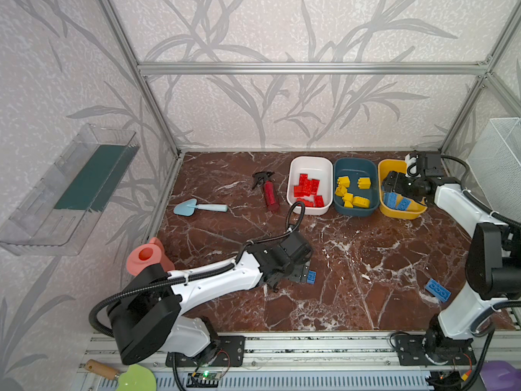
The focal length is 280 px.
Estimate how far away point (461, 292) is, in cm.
58.4
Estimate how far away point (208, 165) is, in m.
1.184
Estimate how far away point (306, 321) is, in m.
0.801
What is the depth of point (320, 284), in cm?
87.2
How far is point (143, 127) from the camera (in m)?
1.036
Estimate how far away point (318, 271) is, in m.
0.891
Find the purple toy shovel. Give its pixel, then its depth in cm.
(500, 378), 70.1 cm
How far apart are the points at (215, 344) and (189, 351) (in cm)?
7.3
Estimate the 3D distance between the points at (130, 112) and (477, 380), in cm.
127.9
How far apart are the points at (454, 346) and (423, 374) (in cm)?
13.1
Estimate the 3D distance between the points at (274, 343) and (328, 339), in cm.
15.0
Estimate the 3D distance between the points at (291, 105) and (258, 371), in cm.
86.8
